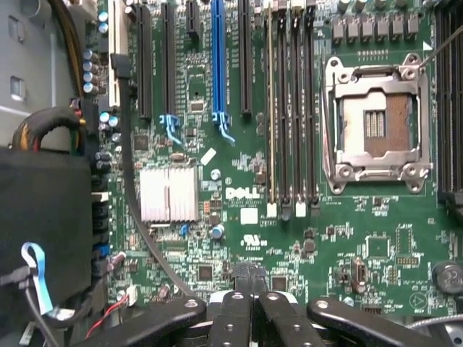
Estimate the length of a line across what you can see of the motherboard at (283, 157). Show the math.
True span: about 26.6 cm
Edges: (100, 157), (453, 157)
Span in pixels = 453 - 100 = 353 px
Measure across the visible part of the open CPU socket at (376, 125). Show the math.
True span: about 8.4 cm
Edges: (374, 65), (378, 180)
Span in pixels = sqrt((378 - 374)^2 + (180 - 65)^2) = 115 px
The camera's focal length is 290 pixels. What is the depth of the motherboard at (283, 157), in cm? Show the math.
Depth = focal length * true span / span in pixels = 290 * 26.6 / 353 = 21.9 cm
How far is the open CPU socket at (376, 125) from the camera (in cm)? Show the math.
Depth = focal length * true span / span in pixels = 290 * 8.4 / 115 = 21.2 cm
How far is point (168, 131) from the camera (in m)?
0.214
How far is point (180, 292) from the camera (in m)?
0.227
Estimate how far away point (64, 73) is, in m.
0.224
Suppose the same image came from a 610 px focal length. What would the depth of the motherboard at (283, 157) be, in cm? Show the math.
Depth = focal length * true span / span in pixels = 610 * 26.6 / 353 = 46.0 cm
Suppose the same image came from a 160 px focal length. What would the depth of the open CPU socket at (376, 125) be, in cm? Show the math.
Depth = focal length * true span / span in pixels = 160 * 8.4 / 115 = 11.7 cm
